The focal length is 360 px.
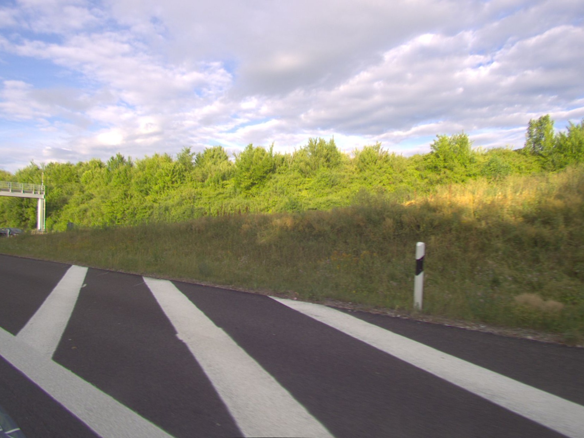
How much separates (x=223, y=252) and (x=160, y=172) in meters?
51.8

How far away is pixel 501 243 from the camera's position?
25.1 ft

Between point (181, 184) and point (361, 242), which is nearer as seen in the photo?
point (361, 242)

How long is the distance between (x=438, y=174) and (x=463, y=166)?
3122 mm

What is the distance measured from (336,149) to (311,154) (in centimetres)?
510

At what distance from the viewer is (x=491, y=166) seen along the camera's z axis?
144ft

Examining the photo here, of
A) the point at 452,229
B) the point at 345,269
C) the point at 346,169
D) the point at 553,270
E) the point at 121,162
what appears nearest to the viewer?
the point at 553,270

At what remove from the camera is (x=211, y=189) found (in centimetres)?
5398

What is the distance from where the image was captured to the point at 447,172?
150ft

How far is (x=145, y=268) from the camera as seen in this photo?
1058 centimetres

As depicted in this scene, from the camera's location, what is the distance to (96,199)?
193 feet

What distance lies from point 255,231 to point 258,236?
0.82m

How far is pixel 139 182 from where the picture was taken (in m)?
60.4

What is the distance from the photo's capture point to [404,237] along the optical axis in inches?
378

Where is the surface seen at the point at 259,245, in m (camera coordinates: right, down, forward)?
(-1.05, 0.82, 11.61)

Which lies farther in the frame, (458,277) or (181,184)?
(181,184)

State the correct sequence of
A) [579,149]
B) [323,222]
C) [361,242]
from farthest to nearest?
[579,149]
[323,222]
[361,242]

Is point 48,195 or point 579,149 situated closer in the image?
point 579,149

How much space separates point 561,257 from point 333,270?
14.4 ft

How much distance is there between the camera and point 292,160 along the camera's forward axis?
57633mm

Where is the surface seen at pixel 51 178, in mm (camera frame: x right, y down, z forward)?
(-49358, -8103, 72114)

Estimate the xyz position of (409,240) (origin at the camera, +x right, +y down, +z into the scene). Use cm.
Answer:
(291, 52, 926)

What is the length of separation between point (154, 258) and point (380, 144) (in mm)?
45062
